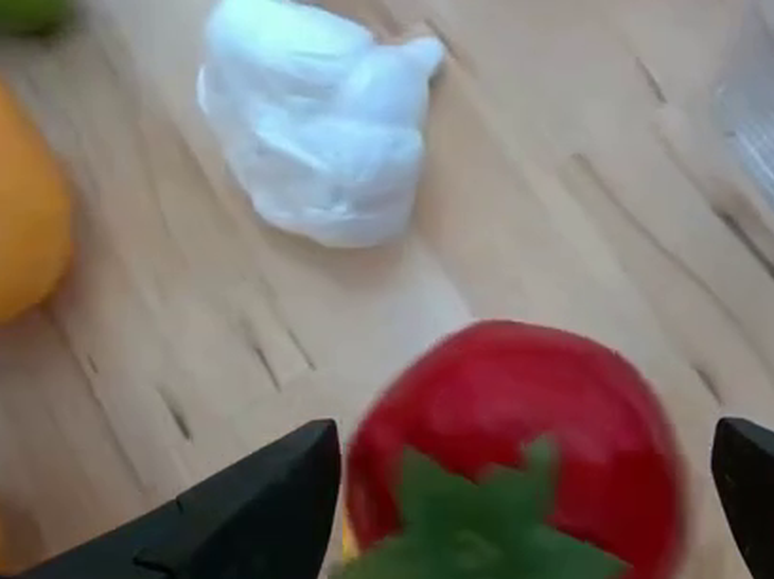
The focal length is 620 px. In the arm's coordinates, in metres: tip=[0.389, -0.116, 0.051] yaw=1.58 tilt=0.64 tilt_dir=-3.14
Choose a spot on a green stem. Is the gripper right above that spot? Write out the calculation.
Green stem: at (510, 494)
Spot straight below the gripper: (529, 448)
Gap right in the picture ~ -0.005 m
Gap up in the picture ~ -0.009 m
Picture right, in the arm's axes = (cos(yaw), sin(yaw)) = (cos(1.58), sin(1.58)) = (-0.009, 1.000)
Picture up, in the arm's axes = (-sin(yaw), cos(yaw)) = (-1.000, -0.009)
Move = gap right * picture right + gap up * picture up = -0.005 * (-0.009, 1.000) + (-0.009) * (-1.000, -0.009) = (0.009, -0.005) m
New position = tip + move = (0.389, -0.116) + (0.009, -0.005) = (0.398, -0.121) m
Distance to move = sqrt(0.009**2 + (-0.005)**2) = 0.010 m
Lined up (within 0.02 m)? 0.010 < 0.02, so yes
